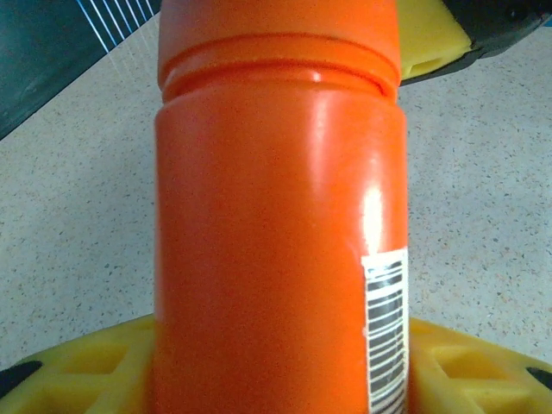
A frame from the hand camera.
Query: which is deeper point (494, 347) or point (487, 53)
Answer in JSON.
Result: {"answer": "point (487, 53)"}
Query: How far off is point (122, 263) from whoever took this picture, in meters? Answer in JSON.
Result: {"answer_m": 0.300}
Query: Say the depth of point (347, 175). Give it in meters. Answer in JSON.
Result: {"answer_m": 0.051}
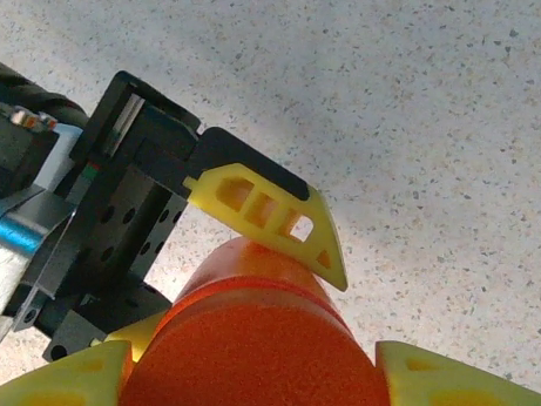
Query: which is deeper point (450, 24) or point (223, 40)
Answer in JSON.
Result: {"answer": "point (223, 40)"}
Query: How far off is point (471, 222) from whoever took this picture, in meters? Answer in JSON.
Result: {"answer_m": 0.268}
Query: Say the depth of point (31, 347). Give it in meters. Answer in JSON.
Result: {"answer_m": 0.380}
